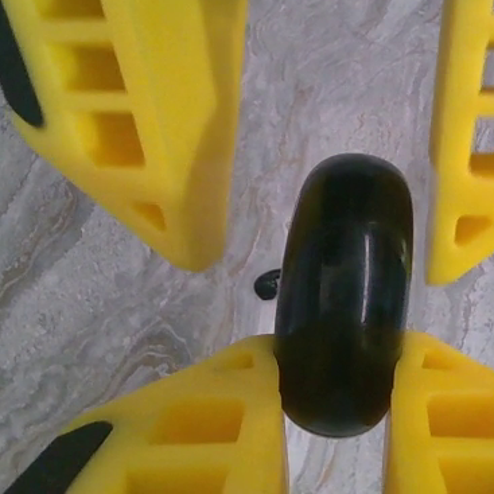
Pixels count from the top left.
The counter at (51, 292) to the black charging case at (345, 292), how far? 35.6 cm
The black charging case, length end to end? 4.5 cm
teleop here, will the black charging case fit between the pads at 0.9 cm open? no
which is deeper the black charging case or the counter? the counter
